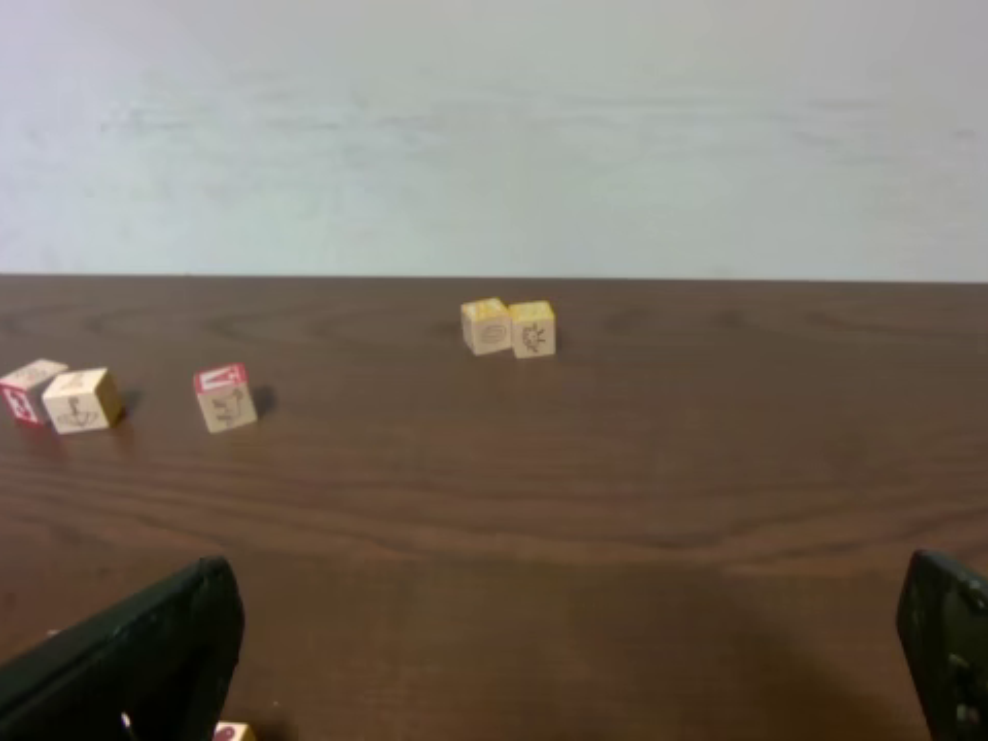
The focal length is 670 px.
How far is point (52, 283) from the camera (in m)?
0.626
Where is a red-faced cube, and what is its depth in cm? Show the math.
Location: (23, 383)
Edge pixels: (15, 418), (37, 360)
Size in the image = √((37 − 15)² + (418 − 360)²) = 62 px
Actual size ≈ 3.9 cm
Distance from the camera = focal length × actual size / size in the image = 670 × 3.9 / 62 = 42.1 cm
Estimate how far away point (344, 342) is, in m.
0.513
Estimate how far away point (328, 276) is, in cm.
62.2
